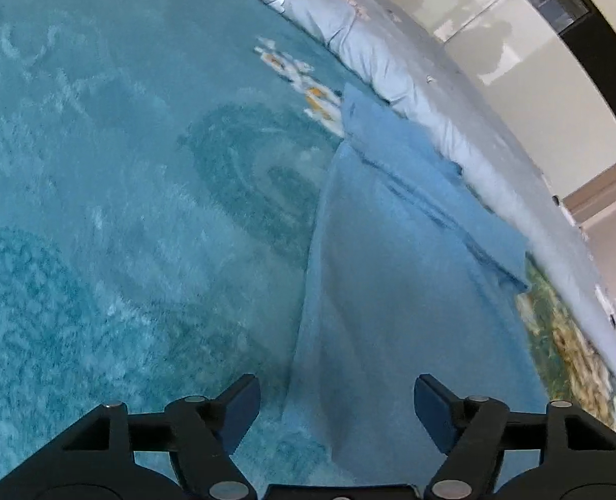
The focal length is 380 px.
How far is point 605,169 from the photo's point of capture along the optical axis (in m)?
1.525

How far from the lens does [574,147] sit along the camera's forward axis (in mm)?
1543

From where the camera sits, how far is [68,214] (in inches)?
6.07

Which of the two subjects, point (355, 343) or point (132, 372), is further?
point (355, 343)

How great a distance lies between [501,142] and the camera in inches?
34.01

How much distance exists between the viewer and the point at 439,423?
10.4 centimetres

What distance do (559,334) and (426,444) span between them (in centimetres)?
44.4

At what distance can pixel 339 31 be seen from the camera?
20.28 inches

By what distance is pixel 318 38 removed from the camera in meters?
0.528

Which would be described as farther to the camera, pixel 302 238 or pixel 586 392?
pixel 586 392

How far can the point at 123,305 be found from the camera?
0.149m

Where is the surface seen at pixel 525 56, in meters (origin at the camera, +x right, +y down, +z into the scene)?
(0.995, -0.957, 1.421)

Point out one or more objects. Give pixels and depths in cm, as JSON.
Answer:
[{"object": "light blue garment", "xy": [403, 264], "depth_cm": 30.8}, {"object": "pale blue quilt", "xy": [439, 117], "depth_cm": 53.9}, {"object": "teal plush blanket", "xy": [83, 178], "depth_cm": 17.0}]

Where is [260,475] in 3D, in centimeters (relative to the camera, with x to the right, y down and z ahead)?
(-2.2, 9.4, 13.9)

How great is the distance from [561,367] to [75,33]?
0.673 metres

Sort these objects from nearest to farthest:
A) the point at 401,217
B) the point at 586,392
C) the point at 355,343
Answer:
the point at 355,343
the point at 401,217
the point at 586,392

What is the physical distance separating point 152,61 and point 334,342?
0.258 meters

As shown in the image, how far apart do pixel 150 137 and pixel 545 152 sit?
6.441ft
